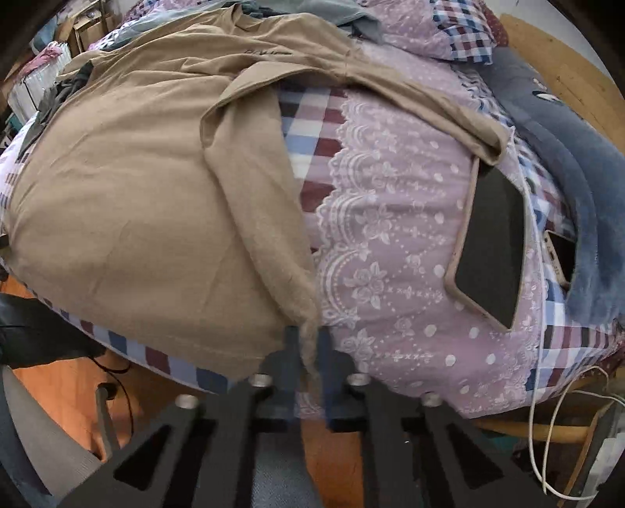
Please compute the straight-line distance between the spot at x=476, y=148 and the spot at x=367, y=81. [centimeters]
The distance is about 14.7 cm.

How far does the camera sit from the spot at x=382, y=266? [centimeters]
Depth: 15.3 cm.

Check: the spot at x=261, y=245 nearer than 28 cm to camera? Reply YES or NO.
YES

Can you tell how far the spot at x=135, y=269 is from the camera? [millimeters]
It's about 145 mm away.

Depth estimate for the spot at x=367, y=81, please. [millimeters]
It's 206 mm away.

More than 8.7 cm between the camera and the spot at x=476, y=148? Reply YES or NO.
YES

